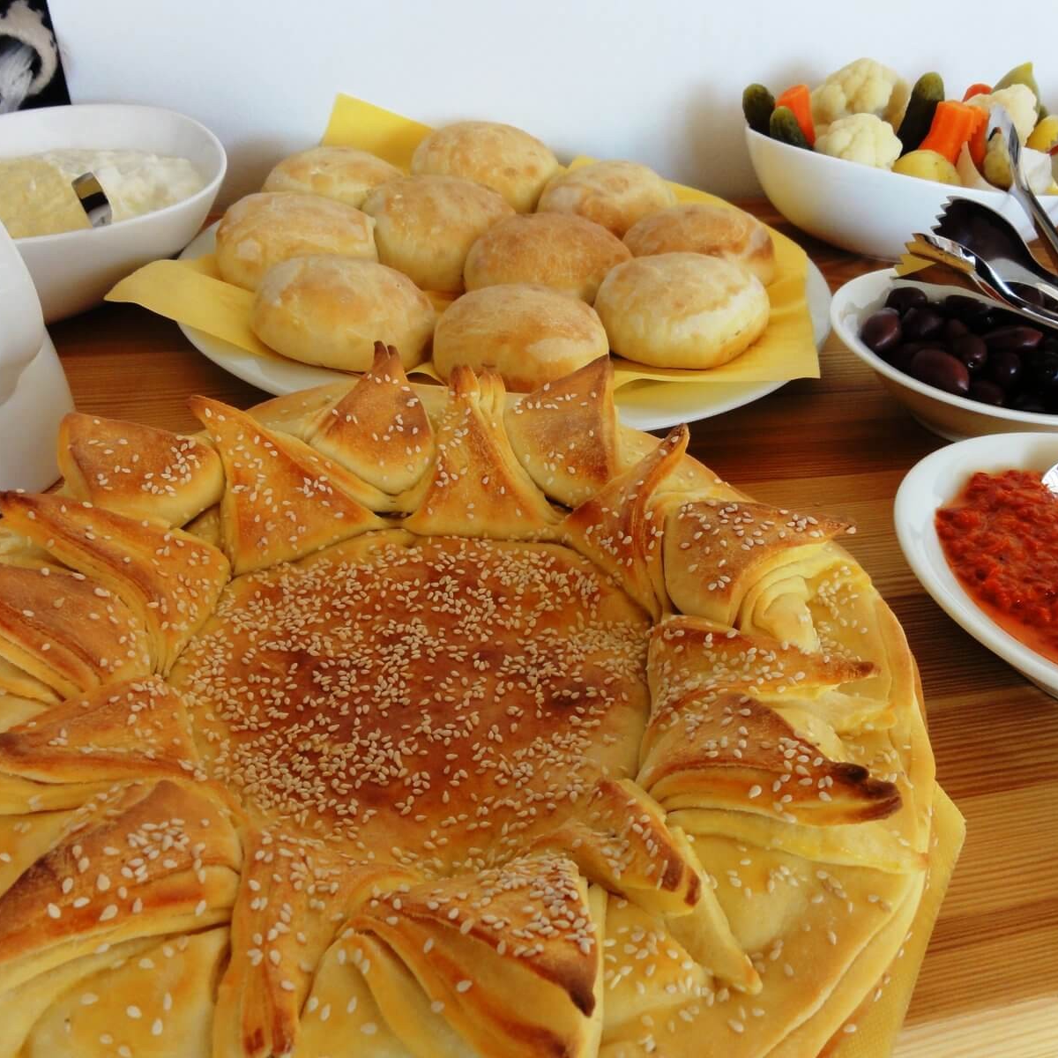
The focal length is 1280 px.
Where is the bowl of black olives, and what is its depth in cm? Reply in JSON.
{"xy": [981, 363], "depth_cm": 59.5}
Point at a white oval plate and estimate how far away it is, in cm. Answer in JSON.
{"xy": [630, 399], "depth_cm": 60.3}
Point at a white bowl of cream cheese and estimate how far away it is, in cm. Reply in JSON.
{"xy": [131, 190], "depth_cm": 66.6}
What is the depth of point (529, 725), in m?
0.415
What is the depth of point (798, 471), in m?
0.604
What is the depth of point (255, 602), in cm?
44.6
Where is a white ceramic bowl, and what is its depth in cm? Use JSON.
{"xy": [875, 199], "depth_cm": 72.8}
